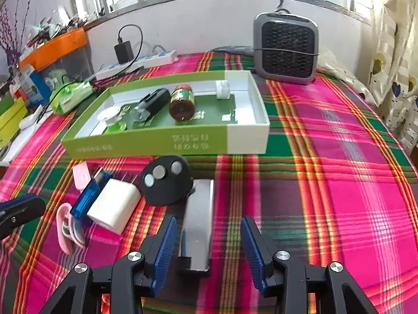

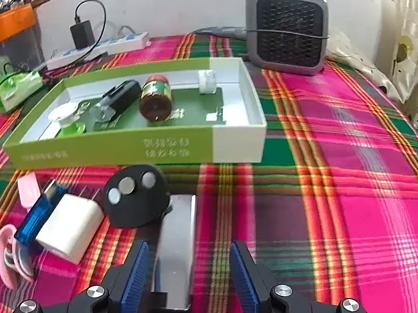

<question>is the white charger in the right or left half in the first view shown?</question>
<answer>Left</answer>
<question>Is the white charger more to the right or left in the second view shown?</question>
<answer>Left</answer>
